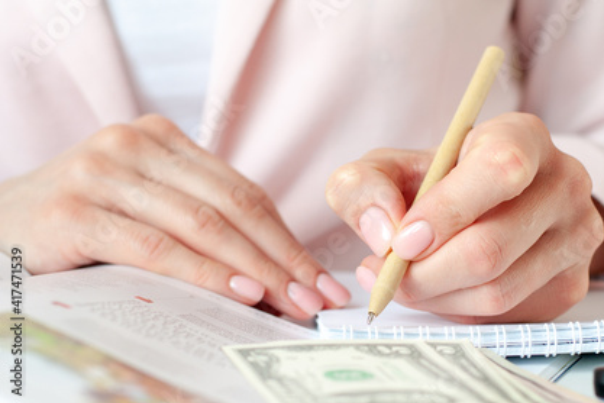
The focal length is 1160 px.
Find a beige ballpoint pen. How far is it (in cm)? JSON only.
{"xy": [439, 168], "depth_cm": 45.5}
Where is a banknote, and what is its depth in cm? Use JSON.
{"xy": [358, 376], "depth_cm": 36.5}
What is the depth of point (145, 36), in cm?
66.6
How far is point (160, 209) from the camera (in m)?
0.519
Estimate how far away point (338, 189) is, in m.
0.457
